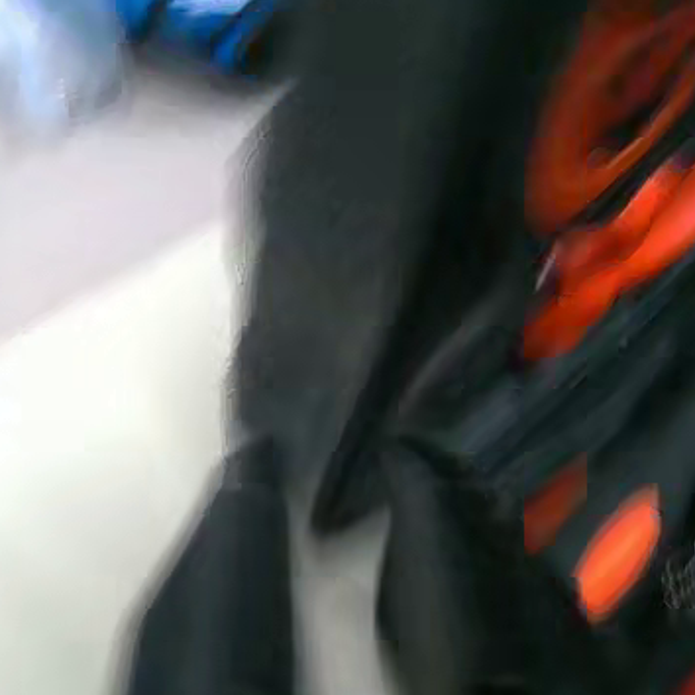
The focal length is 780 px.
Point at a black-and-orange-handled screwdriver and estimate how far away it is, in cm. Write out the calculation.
Pixel: (629, 517)
Endpoints: (598, 456), (683, 527)
Span in the image = sqrt((683 - 598)^2 + (527 - 456)^2) = 111 px
Physical span: about 2.0 cm
Depth = focal length * physical span / span in the image = 780 * 2.0 / 111 = 14.1 cm
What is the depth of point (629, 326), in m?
0.167
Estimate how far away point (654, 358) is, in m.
0.165
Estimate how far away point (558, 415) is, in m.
0.155
